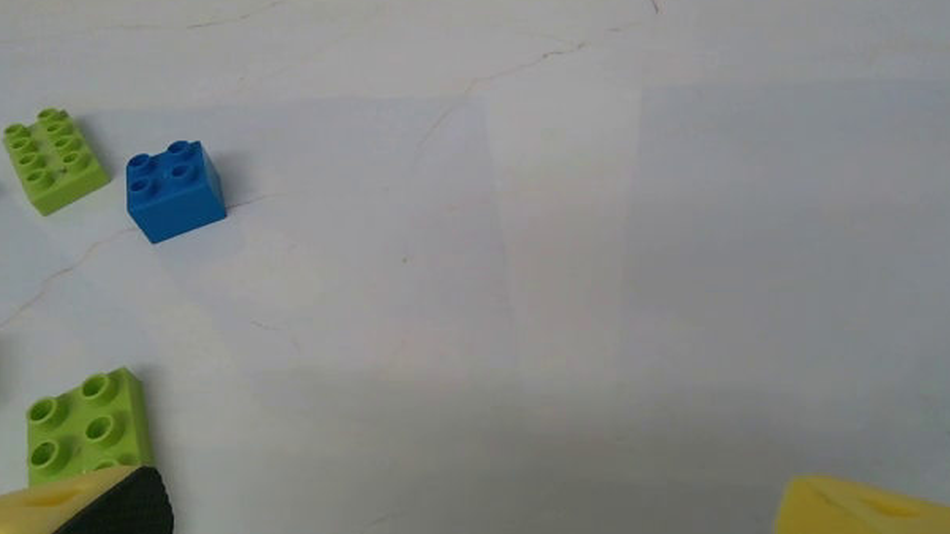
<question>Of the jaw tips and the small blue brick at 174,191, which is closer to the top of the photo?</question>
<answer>the small blue brick at 174,191</answer>
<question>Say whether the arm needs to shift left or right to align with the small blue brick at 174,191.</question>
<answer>left</answer>
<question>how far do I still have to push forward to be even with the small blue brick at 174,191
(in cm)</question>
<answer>15.8</answer>
